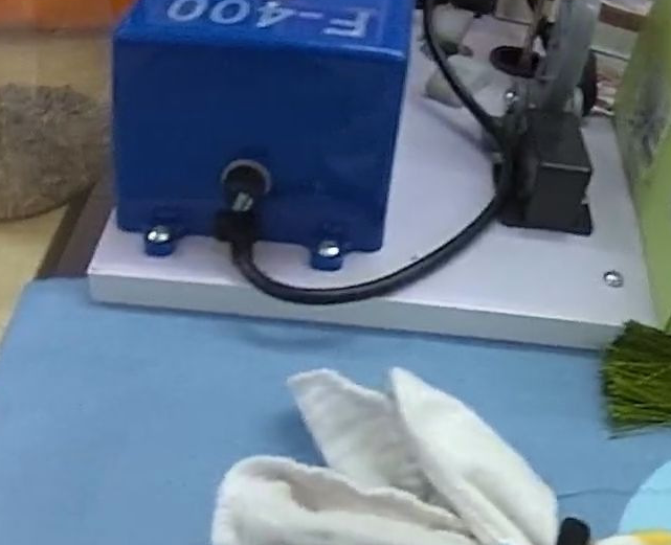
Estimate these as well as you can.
### What's the camera's distance to pixel (186, 353)?
A: 0.267 metres
B: 0.162 metres
A

### Say the depth of pixel (209, 109).
A: 0.178 metres
B: 0.127 metres
C: 0.251 metres
C

### Depth ordering question: pixel (259, 357) in front of pixel (488, 80) relative to the camera?
A: No
B: Yes
B

### Q: distance between pixel (488, 80) and pixel (267, 286)?
A: 0.742 metres
B: 0.298 metres
C: 0.471 metres
D: 0.189 metres
D

### Pixel (267, 286) is how far from the camera?
A: 0.261 metres
B: 0.573 metres
A

### From this vantage point, how far off is pixel (296, 295)?
A: 0.260 metres
B: 0.171 metres
A

### Estimate the camera's range to pixel (372, 78).
A: 0.369 metres
B: 0.241 metres
B

